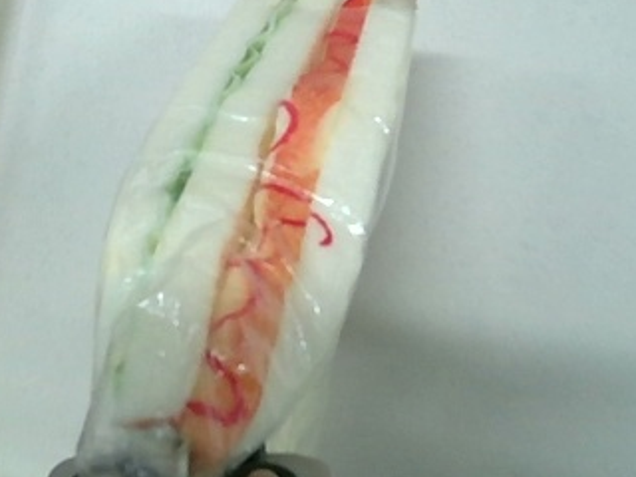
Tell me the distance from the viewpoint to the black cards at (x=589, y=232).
I can't tell, because I don't see any black cards.
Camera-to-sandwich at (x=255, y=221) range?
0.140 metres from the camera.
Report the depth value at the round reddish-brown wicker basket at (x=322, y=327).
I can't find the round reddish-brown wicker basket in this picture.
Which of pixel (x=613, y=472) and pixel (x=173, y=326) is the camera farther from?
The farther one is pixel (x=613, y=472).
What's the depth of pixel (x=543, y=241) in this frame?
It's 0.253 metres away.
